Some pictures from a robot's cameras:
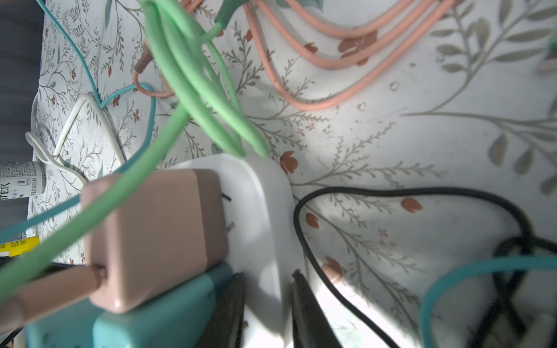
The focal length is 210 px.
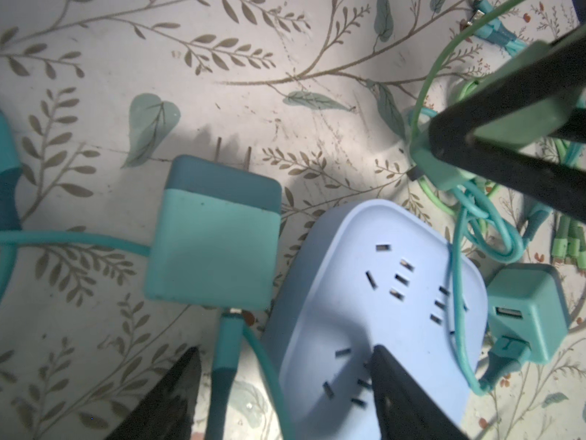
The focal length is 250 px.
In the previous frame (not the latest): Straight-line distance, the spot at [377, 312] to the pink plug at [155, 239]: 98 mm.
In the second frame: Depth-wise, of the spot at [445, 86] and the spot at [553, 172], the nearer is the spot at [553, 172].
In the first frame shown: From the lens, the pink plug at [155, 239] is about 72 mm away.
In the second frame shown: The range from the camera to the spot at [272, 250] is 87 mm.
